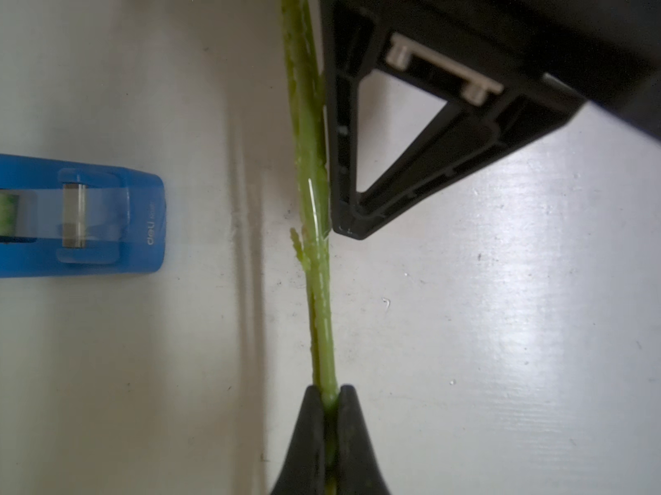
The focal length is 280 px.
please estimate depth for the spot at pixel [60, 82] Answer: About 6.3 in.
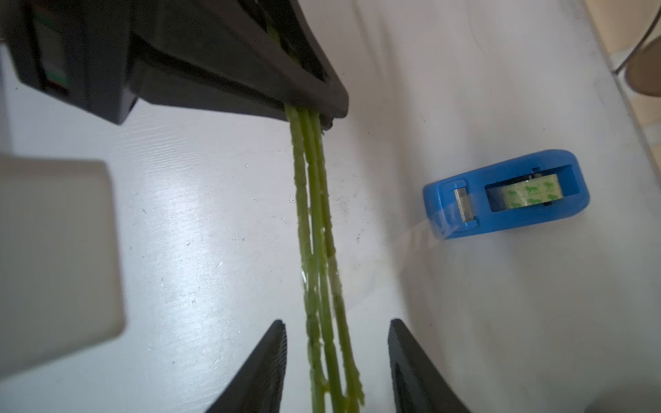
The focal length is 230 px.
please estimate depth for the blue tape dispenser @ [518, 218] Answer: About 7.4 in.
